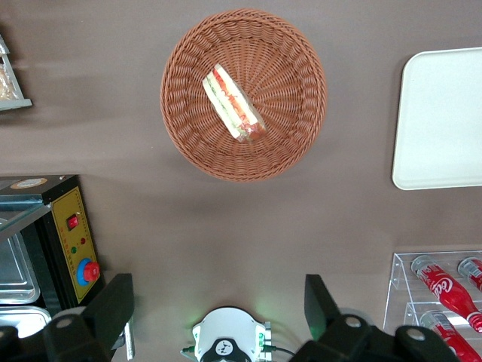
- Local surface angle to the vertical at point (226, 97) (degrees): 47
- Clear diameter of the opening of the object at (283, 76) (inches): 10.7
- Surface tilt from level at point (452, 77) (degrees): 0
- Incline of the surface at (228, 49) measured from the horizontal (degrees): 1
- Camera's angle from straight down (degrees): 20
